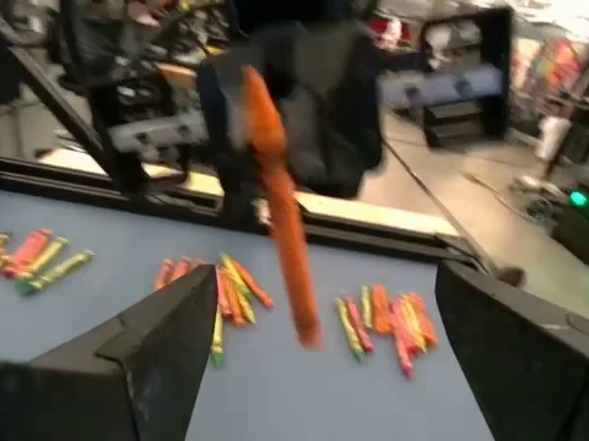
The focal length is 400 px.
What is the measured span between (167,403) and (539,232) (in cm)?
378.9

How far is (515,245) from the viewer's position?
2947mm

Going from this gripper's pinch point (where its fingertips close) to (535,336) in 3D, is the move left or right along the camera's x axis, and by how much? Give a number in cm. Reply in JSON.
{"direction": "right", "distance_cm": 3.4}

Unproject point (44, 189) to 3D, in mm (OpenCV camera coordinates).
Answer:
(-351, -44, 550)

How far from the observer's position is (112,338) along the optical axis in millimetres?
65

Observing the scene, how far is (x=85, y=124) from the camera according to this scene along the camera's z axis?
514mm

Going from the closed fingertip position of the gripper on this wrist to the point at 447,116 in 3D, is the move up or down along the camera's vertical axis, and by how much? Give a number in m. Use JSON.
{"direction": "up", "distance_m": 0.066}

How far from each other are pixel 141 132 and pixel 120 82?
0.026 metres

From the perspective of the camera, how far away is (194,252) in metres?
0.509

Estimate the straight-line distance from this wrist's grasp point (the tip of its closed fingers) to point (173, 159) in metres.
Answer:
0.124

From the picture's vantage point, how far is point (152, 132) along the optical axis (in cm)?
18.4

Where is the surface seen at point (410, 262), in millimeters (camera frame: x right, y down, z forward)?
(174, 63, 605)

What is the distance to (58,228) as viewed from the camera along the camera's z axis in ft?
1.616

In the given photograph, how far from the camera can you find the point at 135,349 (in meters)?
0.062

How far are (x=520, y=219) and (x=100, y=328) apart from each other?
3919 millimetres

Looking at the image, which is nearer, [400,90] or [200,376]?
[200,376]

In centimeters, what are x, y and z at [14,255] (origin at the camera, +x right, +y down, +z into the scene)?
(-30.7, 3.8, 42.8)

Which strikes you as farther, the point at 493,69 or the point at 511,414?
the point at 493,69

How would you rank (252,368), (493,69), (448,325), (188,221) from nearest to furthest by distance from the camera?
(448,325), (493,69), (252,368), (188,221)

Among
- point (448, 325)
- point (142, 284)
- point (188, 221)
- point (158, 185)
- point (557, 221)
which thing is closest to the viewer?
point (448, 325)

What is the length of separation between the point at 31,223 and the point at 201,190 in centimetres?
24.1

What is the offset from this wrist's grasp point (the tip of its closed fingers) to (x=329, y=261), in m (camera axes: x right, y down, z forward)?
(0.040, 0.039, 0.451)

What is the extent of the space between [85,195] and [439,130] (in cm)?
51.8

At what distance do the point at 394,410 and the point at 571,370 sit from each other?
0.329m

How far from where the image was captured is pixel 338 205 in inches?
28.78

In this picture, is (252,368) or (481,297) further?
(252,368)

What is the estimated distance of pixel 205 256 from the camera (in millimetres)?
506
